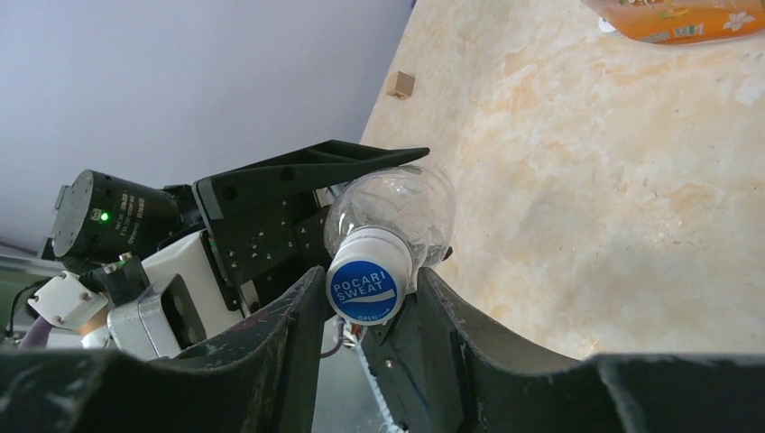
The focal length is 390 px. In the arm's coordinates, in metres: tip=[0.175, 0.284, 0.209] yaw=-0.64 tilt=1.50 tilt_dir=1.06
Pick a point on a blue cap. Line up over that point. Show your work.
Blue cap: at (364, 285)
Spot straight below the gripper: (648, 342)
Offset right in the image ≈ 0.005 m, after correcting for the viewing angle (in raw pixels, the point is left of the landing spot)
Offset up in the image ≈ -0.008 m, after correcting for the viewing angle (in raw pixels, the point is above the landing spot)
Image right, in the arm's axes = (cos(yaw), sin(yaw)) = (cos(-0.64), sin(-0.64)) = (0.802, -0.597)
Image up, in the arm's axes = (-sin(yaw), cos(yaw)) = (0.597, 0.802)
Move = offset right · image right + offset up · image up = 0.005 · (0.802, -0.597) + (-0.008) · (0.597, 0.802) = (-0.001, -0.009) m
Goal = tip + move = (0.175, 0.284) + (-0.001, -0.009) = (0.174, 0.275) m
Distance to move = √((-0.001)² + (-0.009)²) = 0.009 m
Lined up before the move (within 0.02 m)? 0.009 < 0.02, so yes
